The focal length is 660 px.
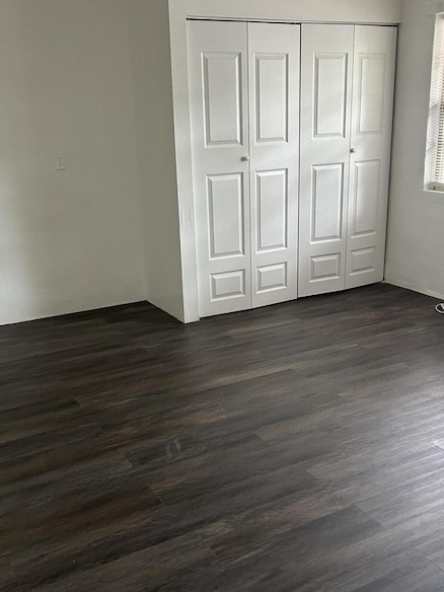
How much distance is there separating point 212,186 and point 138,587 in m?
2.99

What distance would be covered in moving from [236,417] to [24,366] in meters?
1.51

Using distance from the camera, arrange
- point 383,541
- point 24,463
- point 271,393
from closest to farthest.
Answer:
point 383,541 → point 24,463 → point 271,393

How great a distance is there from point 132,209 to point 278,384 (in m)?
2.11

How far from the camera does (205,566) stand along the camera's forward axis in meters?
2.22

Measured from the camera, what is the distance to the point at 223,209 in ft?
15.2

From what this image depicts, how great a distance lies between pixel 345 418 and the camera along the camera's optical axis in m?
3.23

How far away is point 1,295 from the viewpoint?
15.6 ft

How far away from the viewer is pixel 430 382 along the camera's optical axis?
11.9ft

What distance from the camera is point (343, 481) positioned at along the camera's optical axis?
8.82 feet

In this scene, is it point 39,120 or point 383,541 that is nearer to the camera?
point 383,541

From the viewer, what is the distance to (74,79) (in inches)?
184

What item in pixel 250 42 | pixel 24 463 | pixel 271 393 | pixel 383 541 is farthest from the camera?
pixel 250 42

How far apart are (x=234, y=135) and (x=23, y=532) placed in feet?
9.97

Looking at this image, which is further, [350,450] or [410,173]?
[410,173]

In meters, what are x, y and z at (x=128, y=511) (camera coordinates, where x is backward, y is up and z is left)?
(-2.54, -0.85, 0.37)

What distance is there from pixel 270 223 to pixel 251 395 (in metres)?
1.75

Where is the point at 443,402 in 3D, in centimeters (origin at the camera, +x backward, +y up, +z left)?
(-338, -56, -115)

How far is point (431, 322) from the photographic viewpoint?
456 cm

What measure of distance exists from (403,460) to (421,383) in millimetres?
858

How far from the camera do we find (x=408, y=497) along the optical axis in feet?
8.44

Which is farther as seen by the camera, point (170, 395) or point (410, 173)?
point (410, 173)

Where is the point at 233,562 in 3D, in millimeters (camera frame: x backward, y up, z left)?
(-2234, -923, -40)
